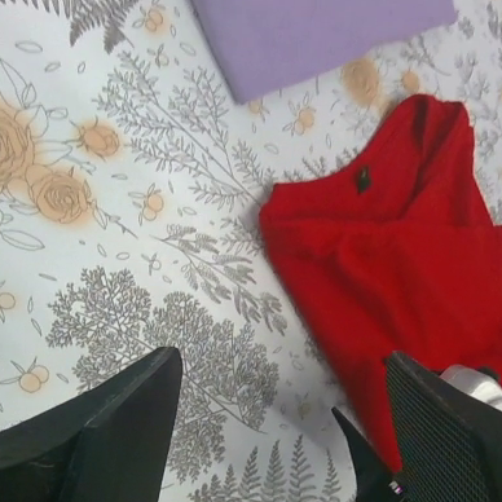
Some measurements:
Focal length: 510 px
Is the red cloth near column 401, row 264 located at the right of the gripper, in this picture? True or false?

True.

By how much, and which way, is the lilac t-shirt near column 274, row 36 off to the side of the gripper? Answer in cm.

Left 0.6 centimeters.

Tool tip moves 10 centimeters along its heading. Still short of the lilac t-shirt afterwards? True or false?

True.

